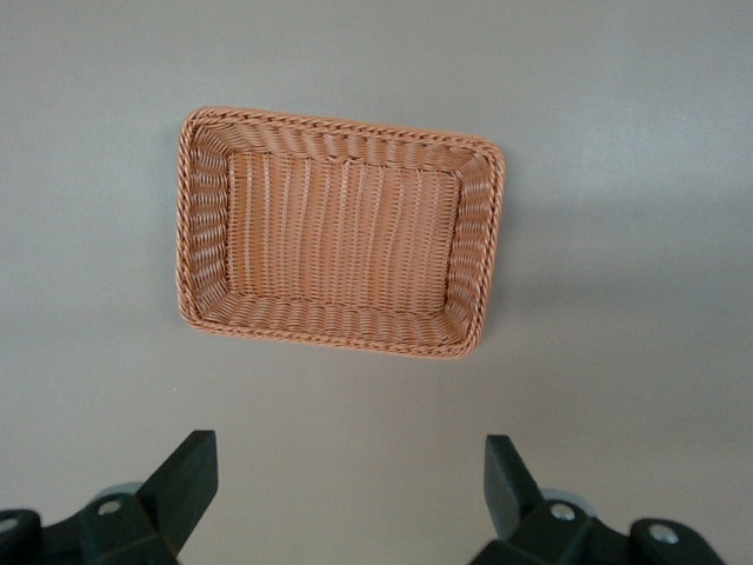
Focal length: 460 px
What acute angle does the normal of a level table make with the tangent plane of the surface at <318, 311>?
about 28°

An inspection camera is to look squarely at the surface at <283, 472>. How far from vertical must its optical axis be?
about 0°

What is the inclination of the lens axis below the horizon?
about 79°

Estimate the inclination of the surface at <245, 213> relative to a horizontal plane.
about 1°

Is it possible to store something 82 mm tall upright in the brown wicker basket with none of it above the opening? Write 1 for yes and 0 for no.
0

